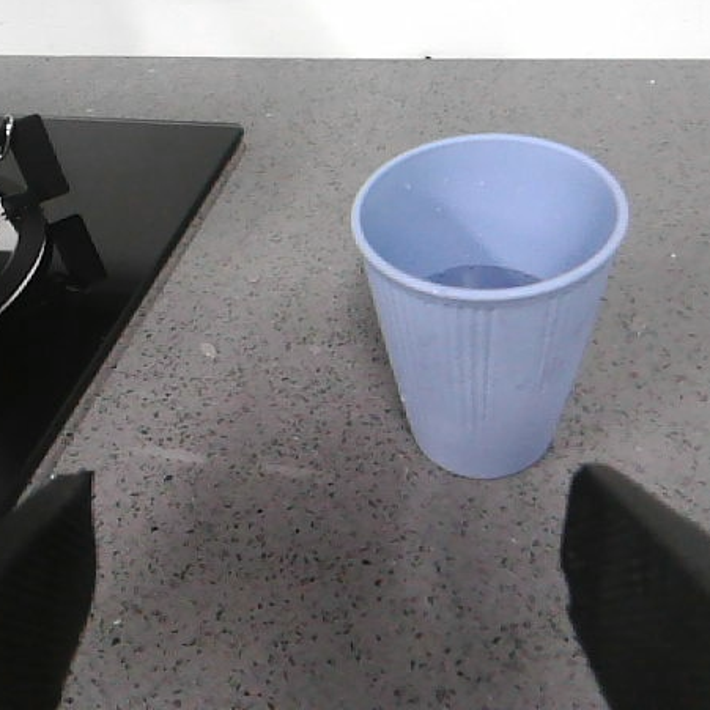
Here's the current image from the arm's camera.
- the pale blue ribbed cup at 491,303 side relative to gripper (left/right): right
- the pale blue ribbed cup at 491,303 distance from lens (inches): 8
